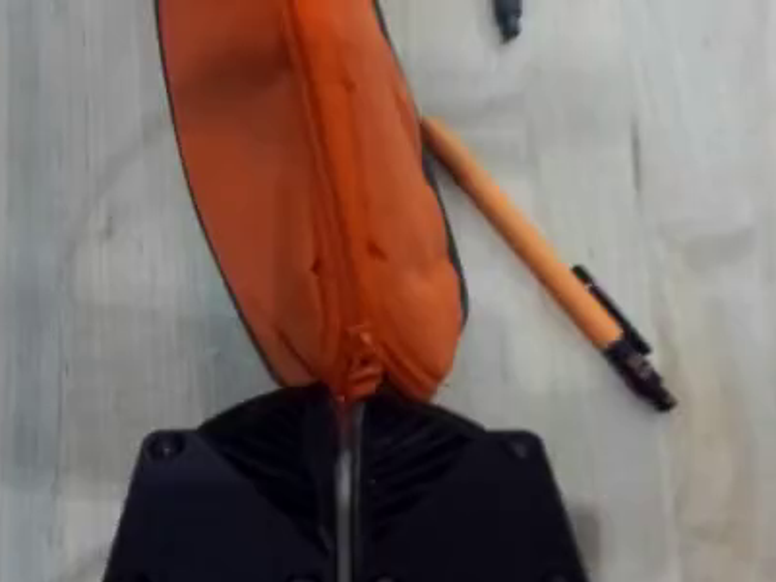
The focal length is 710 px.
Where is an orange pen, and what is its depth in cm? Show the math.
Location: (585, 300)
Opposite edges: (431, 118), (672, 406)
Apparent size = sqrt((672 - 431)**2 + (406 - 118)**2) = 376 px
Real size ~ 14.5 cm
Distance from the camera = focal length * real size / apparent size = 710 * 14.5 / 376 = 27.4 cm
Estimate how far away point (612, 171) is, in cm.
28.5
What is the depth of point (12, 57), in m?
0.281
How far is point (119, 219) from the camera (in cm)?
27.5
